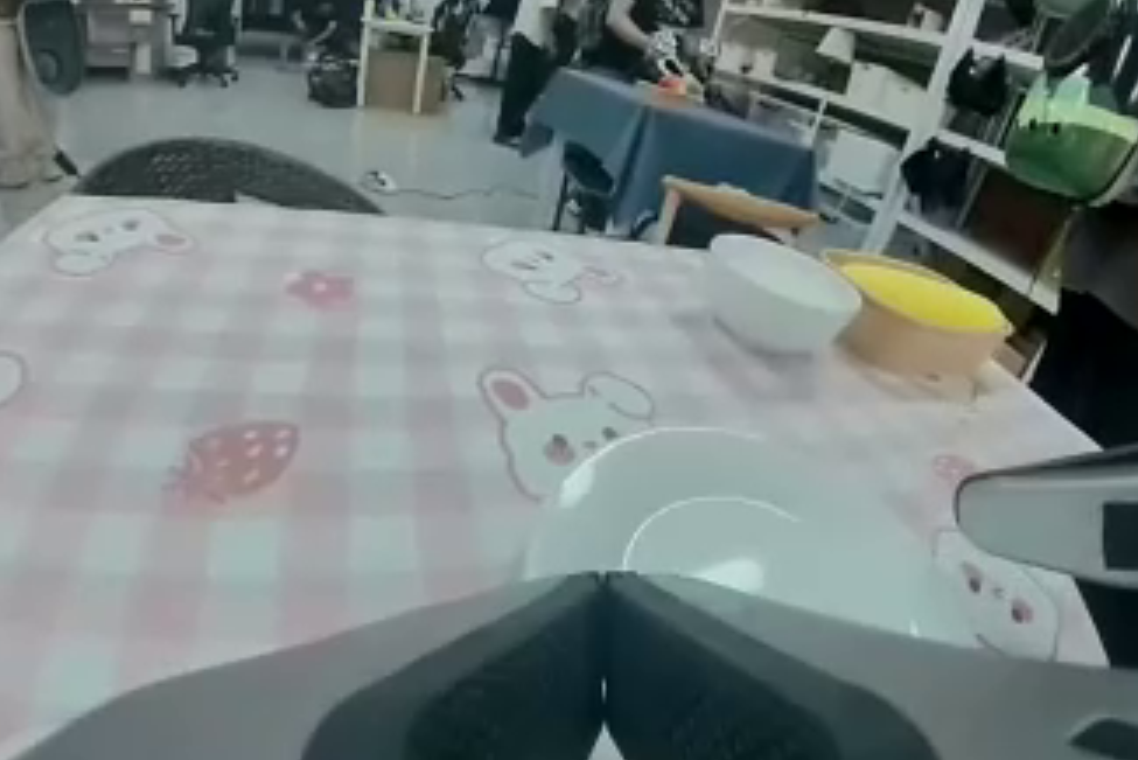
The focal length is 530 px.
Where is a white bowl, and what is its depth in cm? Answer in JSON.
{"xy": [779, 299], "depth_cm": 28.1}
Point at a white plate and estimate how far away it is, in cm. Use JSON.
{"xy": [730, 509], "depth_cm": 19.0}
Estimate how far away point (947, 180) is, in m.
2.140
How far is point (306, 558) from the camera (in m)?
0.136
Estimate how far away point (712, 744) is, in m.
0.074
